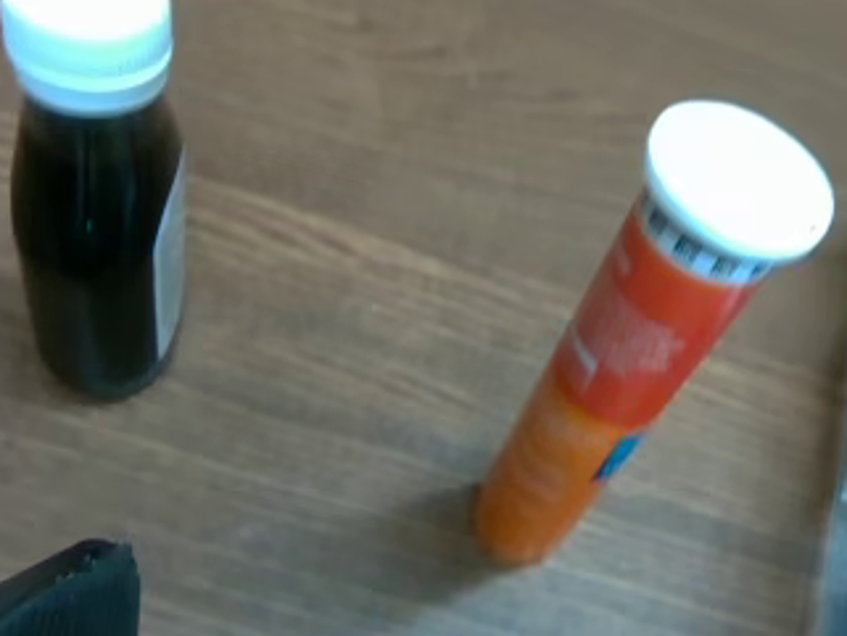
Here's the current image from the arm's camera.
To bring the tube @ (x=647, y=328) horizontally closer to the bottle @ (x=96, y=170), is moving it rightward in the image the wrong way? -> Yes
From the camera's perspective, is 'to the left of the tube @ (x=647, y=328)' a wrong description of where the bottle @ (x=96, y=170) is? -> No
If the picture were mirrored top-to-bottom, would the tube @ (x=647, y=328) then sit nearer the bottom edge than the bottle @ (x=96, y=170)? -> No
